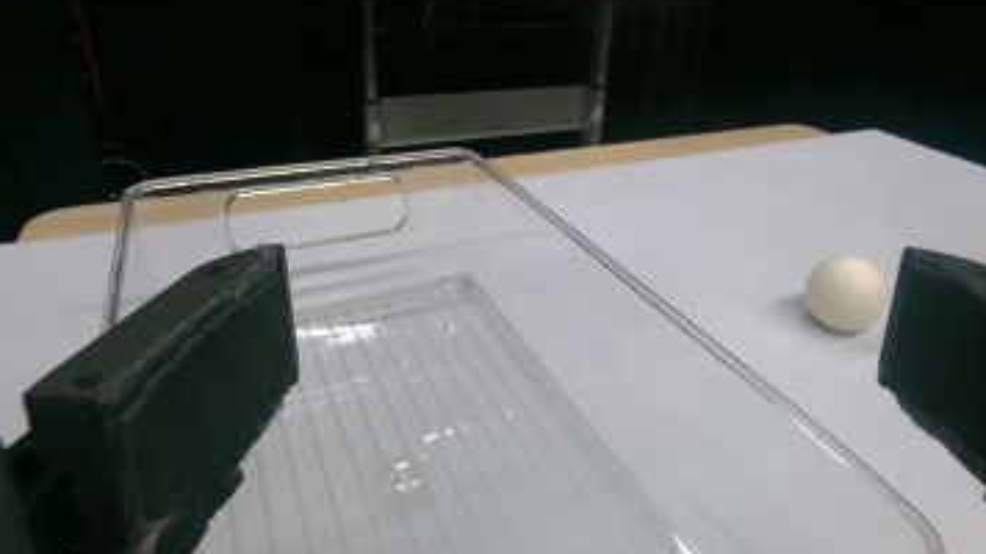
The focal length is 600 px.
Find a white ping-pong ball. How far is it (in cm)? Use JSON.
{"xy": [846, 295], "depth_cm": 30.4}
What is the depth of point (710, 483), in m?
0.20
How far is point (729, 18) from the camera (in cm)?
146.3
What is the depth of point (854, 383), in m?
0.29
